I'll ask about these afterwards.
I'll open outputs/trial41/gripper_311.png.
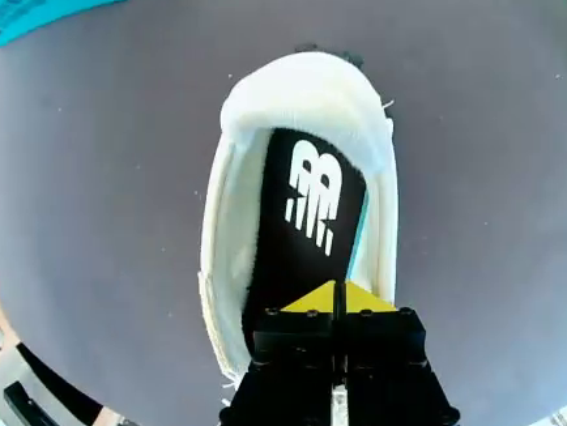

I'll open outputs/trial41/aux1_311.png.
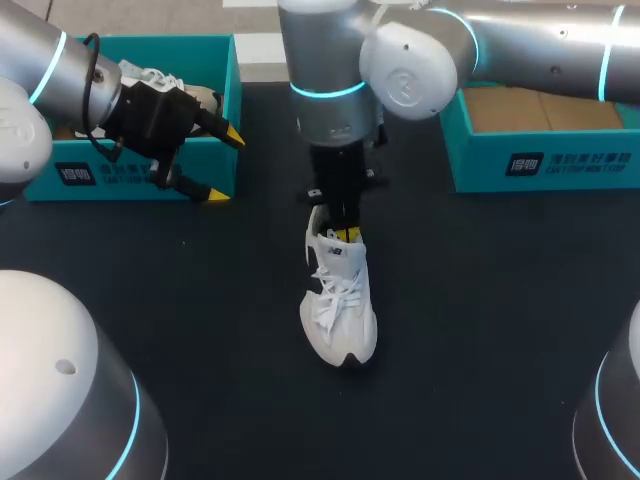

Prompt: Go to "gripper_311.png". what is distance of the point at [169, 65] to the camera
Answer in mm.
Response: 169 mm

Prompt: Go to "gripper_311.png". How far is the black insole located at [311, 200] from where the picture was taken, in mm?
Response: 147 mm

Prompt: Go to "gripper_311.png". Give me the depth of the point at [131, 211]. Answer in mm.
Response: 207 mm

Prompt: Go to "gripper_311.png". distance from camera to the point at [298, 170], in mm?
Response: 147 mm

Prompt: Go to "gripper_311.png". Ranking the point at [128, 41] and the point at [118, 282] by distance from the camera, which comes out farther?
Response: the point at [118, 282]

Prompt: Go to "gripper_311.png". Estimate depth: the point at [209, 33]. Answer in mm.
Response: 158 mm

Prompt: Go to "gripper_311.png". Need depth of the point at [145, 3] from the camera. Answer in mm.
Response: 155 mm

